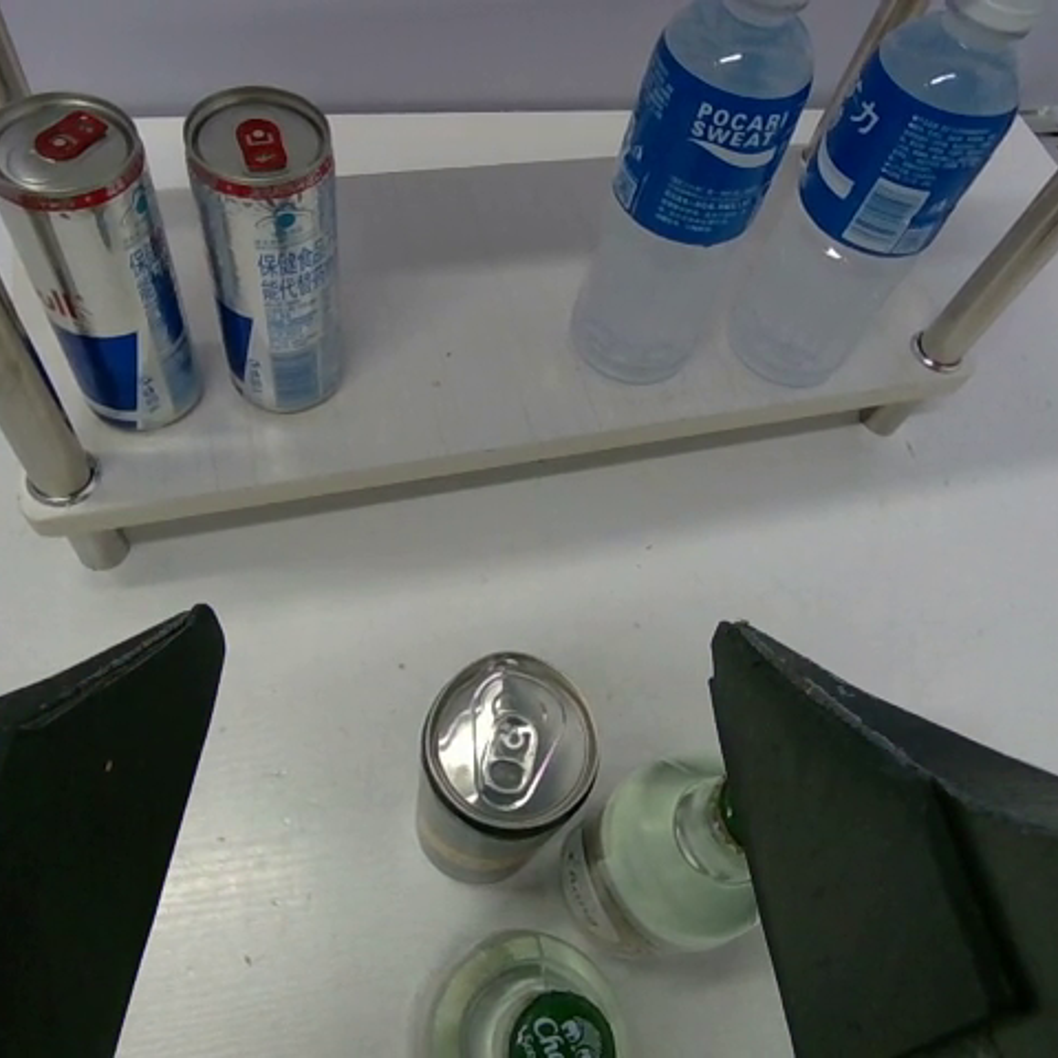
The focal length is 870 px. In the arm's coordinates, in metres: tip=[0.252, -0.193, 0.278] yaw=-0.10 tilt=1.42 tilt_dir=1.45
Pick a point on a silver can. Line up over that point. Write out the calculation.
Silver can: at (258, 142)
Where the gripper would land: (381, 880)
Error right in the picture ≈ -0.071 m
Error up in the picture ≈ 0.209 m
Picture right, in the arm's axes = (cos(yaw), sin(yaw)) = (cos(-0.10), sin(-0.10)) = (0.995, -0.100)
Picture up, in the arm's axes = (-sin(yaw), cos(yaw)) = (0.100, 0.995)
Move = error right * picture right + error up * picture up = -0.071 * (0.995, -0.100) + 0.209 * (0.100, 0.995) = (-0.050, 0.215) m
Goal = tip + move = (0.252, -0.193) + (-0.050, 0.215) = (0.202, 0.022) m
Distance to move = sqrt((-0.050)^2 + 0.215^2) = 0.221 m
Lined up to begin with (within 0.02 m)? 0.221 >= 0.02, so no
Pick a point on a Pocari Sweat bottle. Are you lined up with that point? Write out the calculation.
Pocari Sweat bottle: at (724, 93)
Where the gripper would land: (381, 880)
Error right in the picture ≈ 0.090 m
Error up in the picture ≈ 0.234 m
Picture right, in the arm's axes = (cos(yaw), sin(yaw)) = (cos(-0.10), sin(-0.10)) = (0.995, -0.100)
Picture up, in the arm's axes = (-sin(yaw), cos(yaw)) = (0.100, 0.995)
Move = error right * picture right + error up * picture up = 0.090 * (0.995, -0.100) + 0.234 * (0.100, 0.995) = (0.113, 0.224) m
Goal = tip + move = (0.252, -0.193) + (0.113, 0.224) = (0.365, 0.031) m
Distance to move = sqrt(0.113^2 + 0.224^2) = 0.251 m
Lined up (within 0.02 m)? 0.251 >= 0.02, so no
